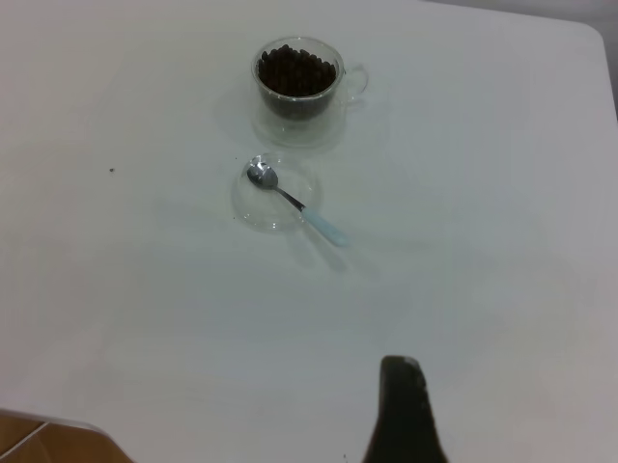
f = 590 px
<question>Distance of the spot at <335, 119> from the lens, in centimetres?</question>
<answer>61.2 cm</answer>
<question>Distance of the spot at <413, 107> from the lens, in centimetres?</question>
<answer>62.3 cm</answer>
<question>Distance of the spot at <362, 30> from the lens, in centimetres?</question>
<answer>68.2 cm</answer>
